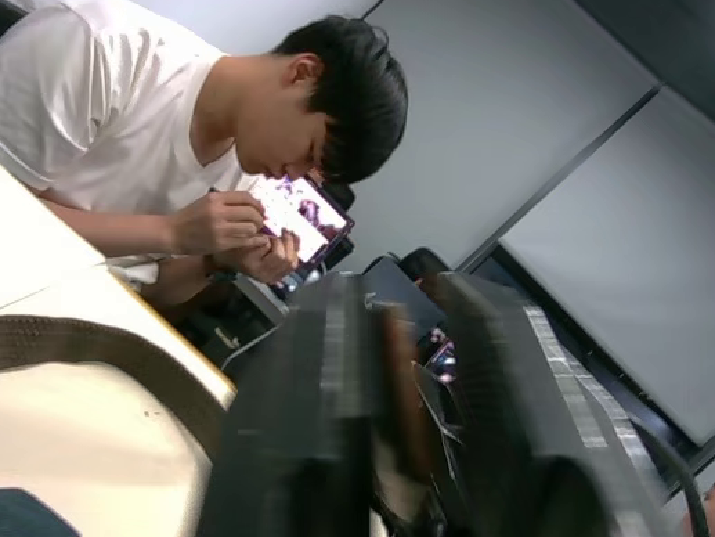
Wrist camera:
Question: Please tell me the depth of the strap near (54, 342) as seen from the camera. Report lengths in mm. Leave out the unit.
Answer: 359

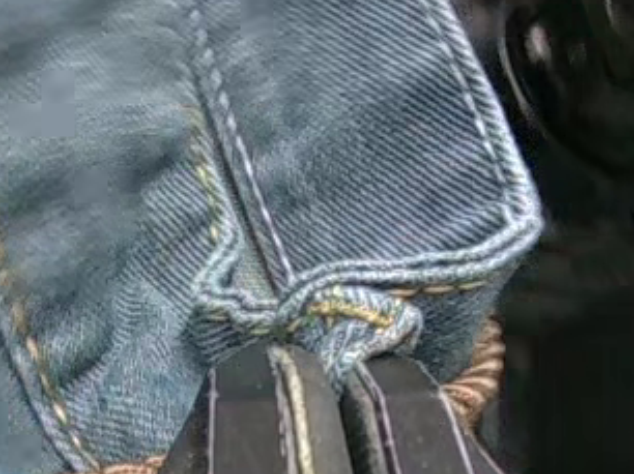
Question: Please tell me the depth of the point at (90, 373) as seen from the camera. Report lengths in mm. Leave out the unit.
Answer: 110

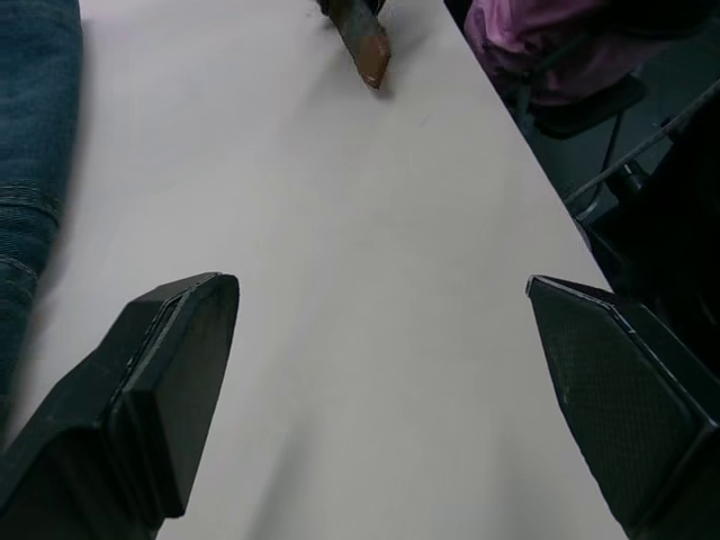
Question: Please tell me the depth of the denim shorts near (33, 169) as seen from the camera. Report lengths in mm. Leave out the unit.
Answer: 226

